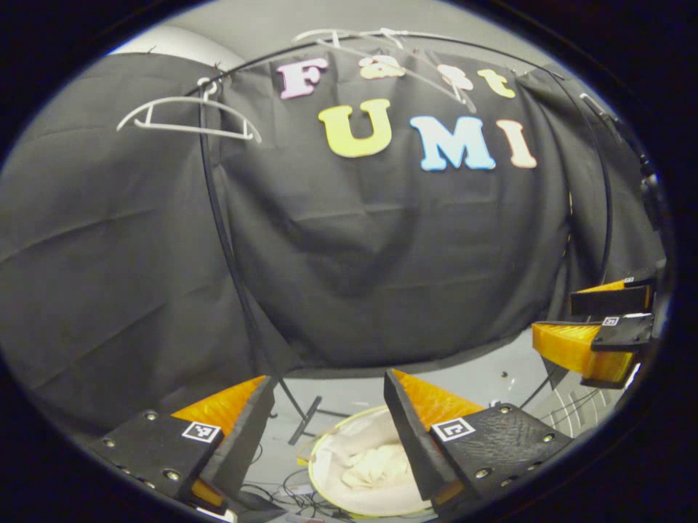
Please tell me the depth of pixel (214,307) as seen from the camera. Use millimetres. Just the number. 809
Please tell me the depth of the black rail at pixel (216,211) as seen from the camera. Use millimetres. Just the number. 469
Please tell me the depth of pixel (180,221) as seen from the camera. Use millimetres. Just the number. 679
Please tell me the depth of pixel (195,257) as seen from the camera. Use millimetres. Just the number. 743
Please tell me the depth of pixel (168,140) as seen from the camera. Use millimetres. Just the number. 574
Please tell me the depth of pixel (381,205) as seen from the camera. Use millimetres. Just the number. 849
